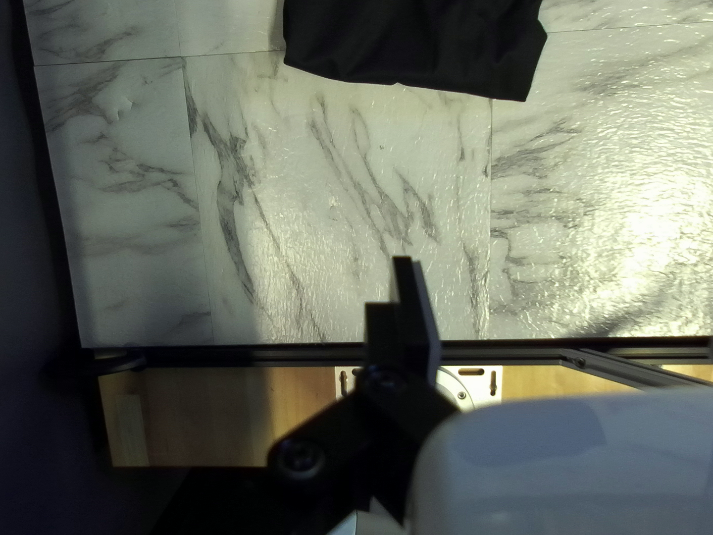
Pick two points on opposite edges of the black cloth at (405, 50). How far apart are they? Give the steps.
True span ≈ 23.2 cm
Endpoints: (286, 50), (541, 50)
Apparent span = 541 - 286 = 255 px
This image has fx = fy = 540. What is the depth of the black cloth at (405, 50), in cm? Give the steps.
Depth = focal length × true span / apparent span = 540 × 23.2 / 255 = 49.1 cm
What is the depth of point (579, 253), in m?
0.561
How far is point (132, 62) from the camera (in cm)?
54.7
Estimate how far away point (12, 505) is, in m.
0.552
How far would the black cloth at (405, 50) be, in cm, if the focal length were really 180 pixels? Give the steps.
Depth = focal length × true span / apparent span = 180 × 23.2 / 255 = 16.4 cm
